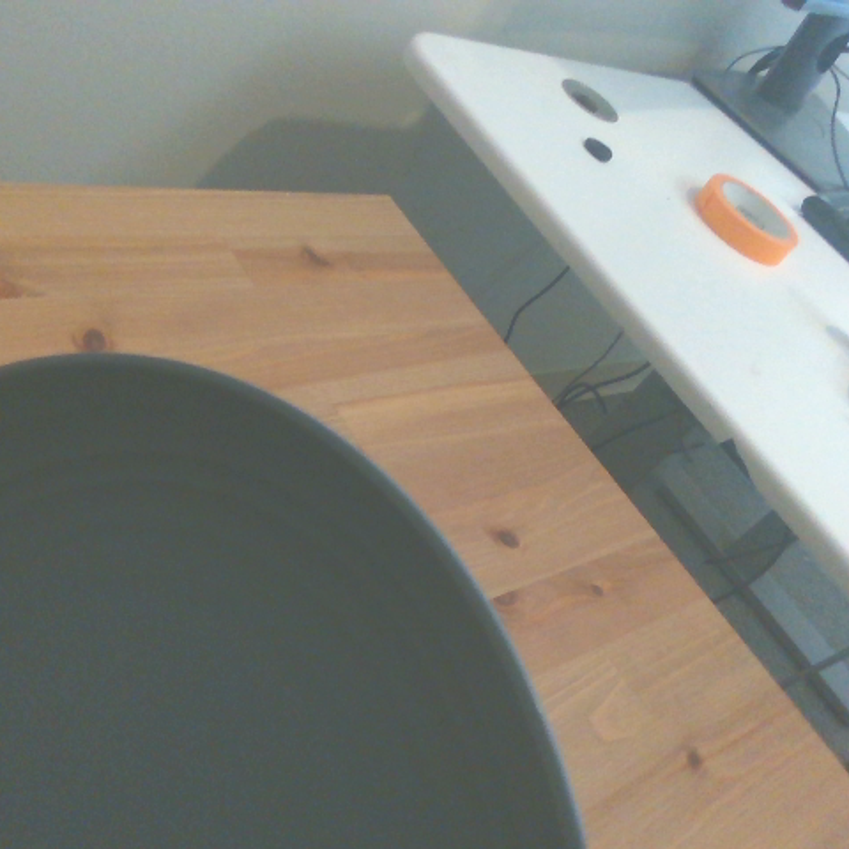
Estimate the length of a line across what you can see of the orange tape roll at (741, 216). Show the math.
Actual span ≈ 10.6 cm
Edge pixels: (707, 182), (782, 257)
Span in the image = √((782 - 707)² + (257 - 182)²) = 106 px
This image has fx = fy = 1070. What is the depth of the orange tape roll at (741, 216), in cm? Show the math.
Depth = focal length · actual span / span in the image = 1070 · 10.6 / 106 = 107.0 cm
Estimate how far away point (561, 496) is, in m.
0.655
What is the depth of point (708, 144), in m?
1.269
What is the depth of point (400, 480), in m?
0.587
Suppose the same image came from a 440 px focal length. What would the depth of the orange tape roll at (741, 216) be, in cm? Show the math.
Depth = focal length · actual span / span in the image = 440 · 10.6 / 106 = 44.0 cm
